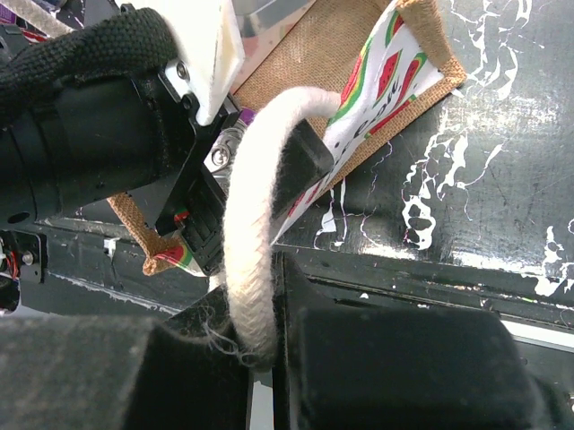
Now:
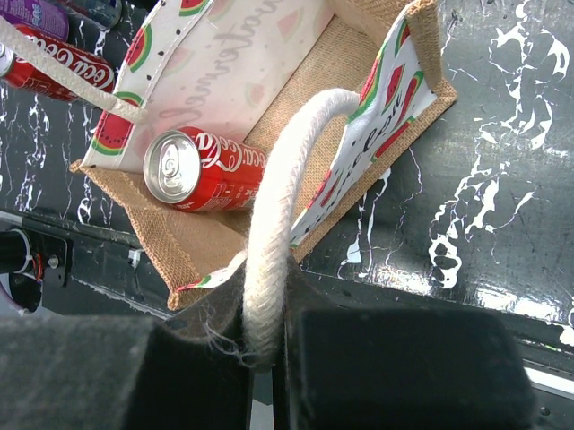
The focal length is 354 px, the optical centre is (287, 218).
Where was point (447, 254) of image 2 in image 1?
[421, 215]
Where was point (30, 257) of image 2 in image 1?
[3, 256]
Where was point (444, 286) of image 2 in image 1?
[420, 247]
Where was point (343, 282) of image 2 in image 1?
[321, 253]
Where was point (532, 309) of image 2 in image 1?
[507, 263]
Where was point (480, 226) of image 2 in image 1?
[451, 183]
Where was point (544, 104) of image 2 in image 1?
[509, 52]
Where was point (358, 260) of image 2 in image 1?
[333, 229]
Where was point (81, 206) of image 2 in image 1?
hidden
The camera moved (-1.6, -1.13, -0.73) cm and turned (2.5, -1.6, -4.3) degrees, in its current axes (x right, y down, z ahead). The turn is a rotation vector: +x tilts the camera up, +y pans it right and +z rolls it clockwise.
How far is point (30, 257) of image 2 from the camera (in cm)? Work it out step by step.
Match in image 1: (3, 256)
Lens distortion: small
Corrected for the turn = (3, 256) rotated by (-2.5, 1.6, 4.3) degrees = (15, 250)
Parallax in x = 15 - 30 = -15 px
Pixels from centre = 15 - 287 = -272 px
Depth = (focal length * move right - pixels from centre * move ahead) / parallax = (354 * (-1.6) - (-272) * (-0.73)) / (-15) = (-566.4 - 198.56) / (-15) = -764.96 / (-15) = 51.0 cm
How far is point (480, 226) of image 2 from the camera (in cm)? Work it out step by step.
Match in image 1: (451, 183)
Lens distortion: small
Corrected for the turn = (451, 183) rotated by (-2.5, 1.6, 4.3) degrees = (464, 211)
Parallax in x = 464 - 480 = -16 px
Pixels from centre = 464 - 287 = 177 px
Depth = (focal length * move right - pixels from centre * move ahead) / parallax = (354 * (-1.6) - 177 * (-0.73)) / (-16) = (-566.4 - (-129.21)) / (-16) = -437.19 / (-16) = 27.3 cm
